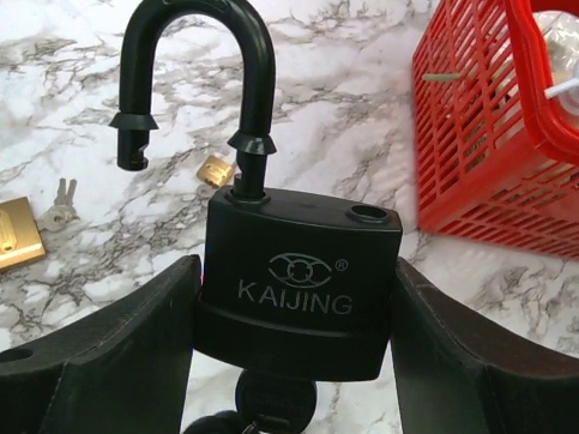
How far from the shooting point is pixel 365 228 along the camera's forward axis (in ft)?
0.393

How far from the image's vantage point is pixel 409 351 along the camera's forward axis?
0.114 metres

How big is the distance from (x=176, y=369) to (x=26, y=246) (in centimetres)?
33.0

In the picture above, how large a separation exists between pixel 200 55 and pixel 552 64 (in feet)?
1.241

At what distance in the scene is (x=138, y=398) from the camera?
0.323 ft

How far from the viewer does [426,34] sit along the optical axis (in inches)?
22.25

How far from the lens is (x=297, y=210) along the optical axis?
12.5 centimetres

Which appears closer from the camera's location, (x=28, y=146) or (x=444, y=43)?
(x=28, y=146)

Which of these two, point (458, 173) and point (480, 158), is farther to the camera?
point (458, 173)

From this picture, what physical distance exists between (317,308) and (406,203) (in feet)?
1.395

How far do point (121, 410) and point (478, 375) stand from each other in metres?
0.065

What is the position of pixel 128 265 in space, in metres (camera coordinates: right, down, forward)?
(-0.143, 0.043, 0.426)

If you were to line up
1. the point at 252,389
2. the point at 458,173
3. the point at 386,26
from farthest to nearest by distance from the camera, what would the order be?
the point at 386,26
the point at 458,173
the point at 252,389

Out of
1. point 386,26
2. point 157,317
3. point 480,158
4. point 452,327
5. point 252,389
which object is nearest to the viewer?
point 452,327

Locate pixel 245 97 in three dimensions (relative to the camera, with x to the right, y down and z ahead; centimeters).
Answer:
(-1.1, -3.0, 12.0)

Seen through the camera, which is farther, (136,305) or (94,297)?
(94,297)

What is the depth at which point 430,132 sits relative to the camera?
50.7 centimetres

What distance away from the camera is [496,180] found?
0.373 metres

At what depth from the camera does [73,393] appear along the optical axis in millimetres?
73

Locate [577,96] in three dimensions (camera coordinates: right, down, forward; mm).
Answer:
(187, -78, 293)

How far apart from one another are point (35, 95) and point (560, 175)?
1.573 ft

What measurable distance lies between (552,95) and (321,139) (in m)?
0.285

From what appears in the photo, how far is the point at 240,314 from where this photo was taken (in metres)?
0.130
